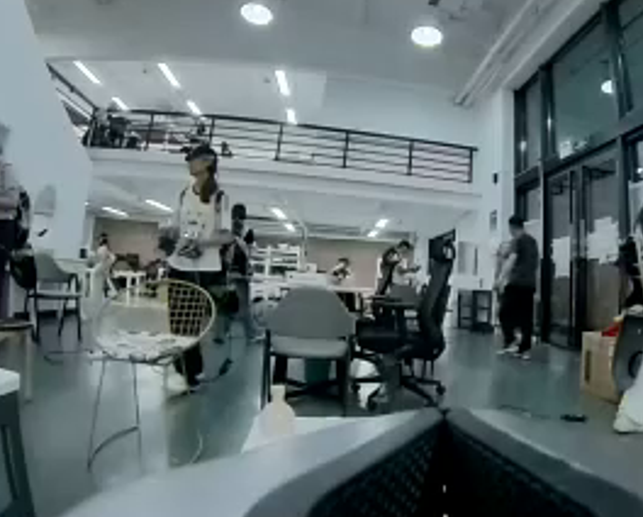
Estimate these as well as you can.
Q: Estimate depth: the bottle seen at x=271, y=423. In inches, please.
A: ~31.2 in
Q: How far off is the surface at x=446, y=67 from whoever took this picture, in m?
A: ~6.307 m
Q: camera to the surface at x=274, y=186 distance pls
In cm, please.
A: ~644.1 cm
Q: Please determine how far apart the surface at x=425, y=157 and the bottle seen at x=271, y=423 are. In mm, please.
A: ~6231 mm
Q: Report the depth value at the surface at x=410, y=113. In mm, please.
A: ~6526 mm
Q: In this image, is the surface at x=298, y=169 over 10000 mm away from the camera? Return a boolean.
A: false
